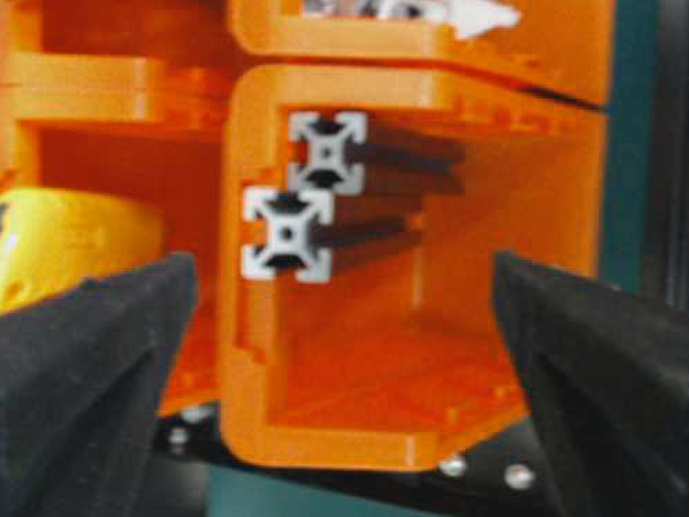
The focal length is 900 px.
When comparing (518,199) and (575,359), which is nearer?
(575,359)

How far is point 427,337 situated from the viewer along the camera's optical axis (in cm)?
36.1

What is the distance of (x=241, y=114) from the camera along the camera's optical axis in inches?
9.23

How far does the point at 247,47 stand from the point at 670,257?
7.08 inches

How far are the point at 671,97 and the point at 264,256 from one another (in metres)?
0.19

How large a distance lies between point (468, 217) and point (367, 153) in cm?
13.4

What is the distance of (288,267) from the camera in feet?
0.67

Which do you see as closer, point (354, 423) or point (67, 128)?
point (354, 423)

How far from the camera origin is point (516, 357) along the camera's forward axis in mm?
144

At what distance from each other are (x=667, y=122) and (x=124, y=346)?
25.9 centimetres

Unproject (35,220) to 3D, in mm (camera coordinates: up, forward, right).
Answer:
(11, 264, -91)

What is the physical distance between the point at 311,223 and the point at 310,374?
9.9 cm

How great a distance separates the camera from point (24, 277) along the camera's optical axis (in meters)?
0.26

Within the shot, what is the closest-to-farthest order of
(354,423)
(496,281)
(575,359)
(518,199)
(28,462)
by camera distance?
(28,462)
(575,359)
(496,281)
(354,423)
(518,199)

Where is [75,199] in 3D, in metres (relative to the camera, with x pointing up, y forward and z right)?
(0.019, 0.287, -0.086)

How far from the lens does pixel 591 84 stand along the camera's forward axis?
0.34m

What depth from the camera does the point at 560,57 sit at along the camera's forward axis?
1.122ft

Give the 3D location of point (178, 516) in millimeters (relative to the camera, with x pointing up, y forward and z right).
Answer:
(-136, 475, -87)

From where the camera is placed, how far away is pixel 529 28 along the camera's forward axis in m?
0.35

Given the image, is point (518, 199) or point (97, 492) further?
point (518, 199)

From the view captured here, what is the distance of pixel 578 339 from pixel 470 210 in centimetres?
24.8

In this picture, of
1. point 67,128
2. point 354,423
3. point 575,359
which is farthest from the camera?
point 67,128

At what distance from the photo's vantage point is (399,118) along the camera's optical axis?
254mm
